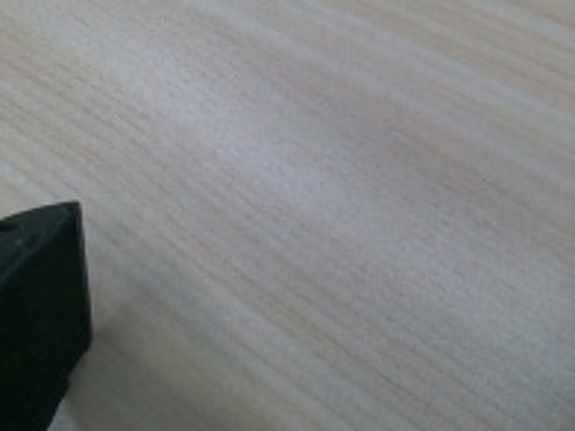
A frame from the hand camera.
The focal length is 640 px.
Between the spot at (259, 16) and the spot at (462, 365), the more distant from the lens is the spot at (259, 16).
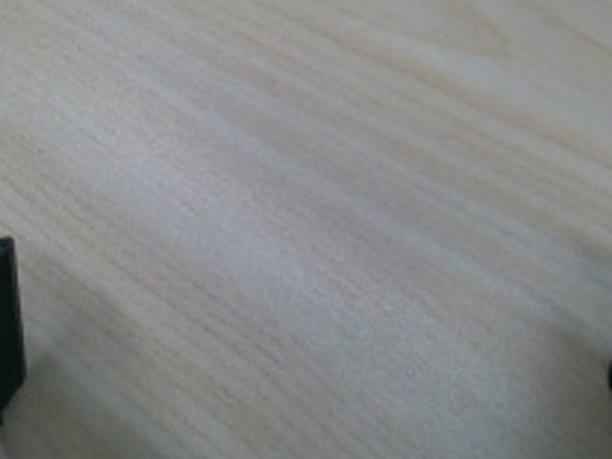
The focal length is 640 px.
Between the spot at (339, 33) and the spot at (289, 395), the more distant from the lens is the spot at (339, 33).
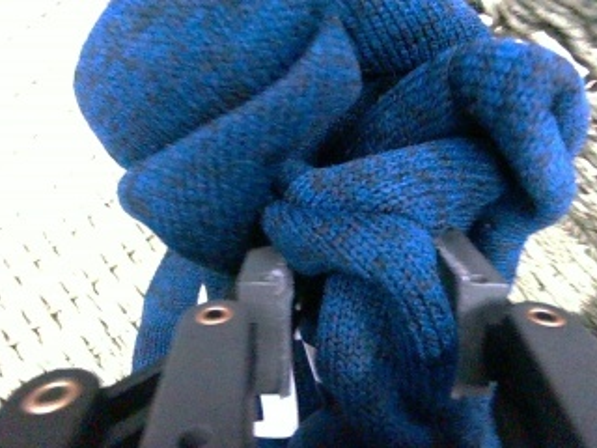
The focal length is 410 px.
Between the spot at (116, 363) and the spot at (312, 204), the more distant from the lens is the spot at (116, 363).
